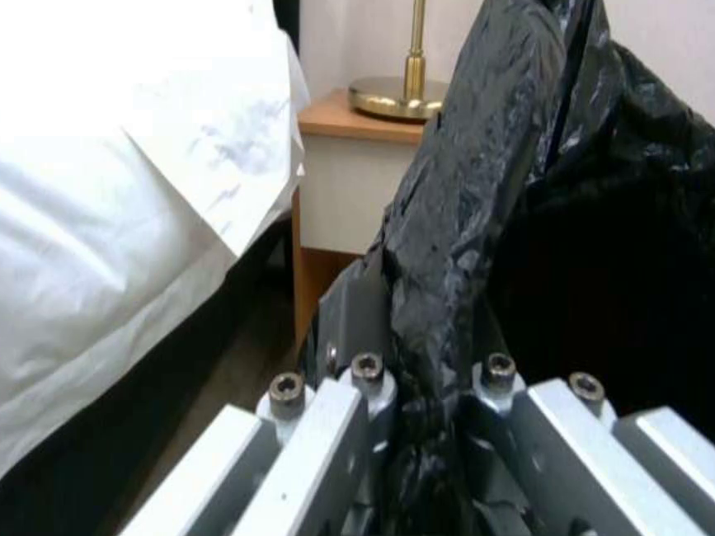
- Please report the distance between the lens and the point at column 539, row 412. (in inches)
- 3.1 inches.
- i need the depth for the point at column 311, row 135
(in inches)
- 24.3 inches.
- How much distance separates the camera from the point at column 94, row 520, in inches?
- 15.8 inches.
